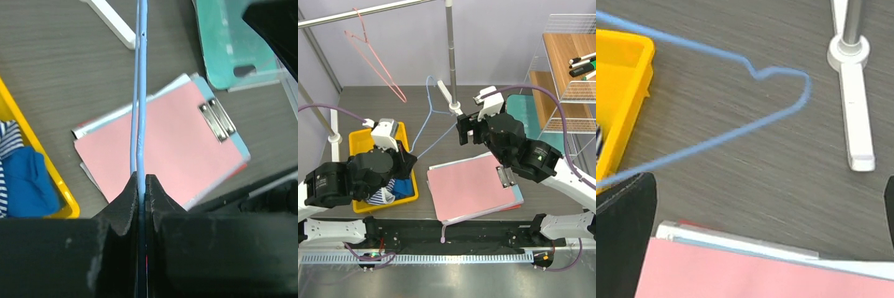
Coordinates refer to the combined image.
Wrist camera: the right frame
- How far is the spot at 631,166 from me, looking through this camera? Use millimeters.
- ~555 millimeters
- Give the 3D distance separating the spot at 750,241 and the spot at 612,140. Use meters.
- ~0.199 meters
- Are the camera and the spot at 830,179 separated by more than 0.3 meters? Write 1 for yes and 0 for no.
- 1
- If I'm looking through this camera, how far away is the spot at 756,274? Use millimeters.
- ~466 millimeters
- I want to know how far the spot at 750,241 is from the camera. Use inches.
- ~19.4 inches
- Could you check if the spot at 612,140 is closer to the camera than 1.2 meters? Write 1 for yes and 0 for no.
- 1
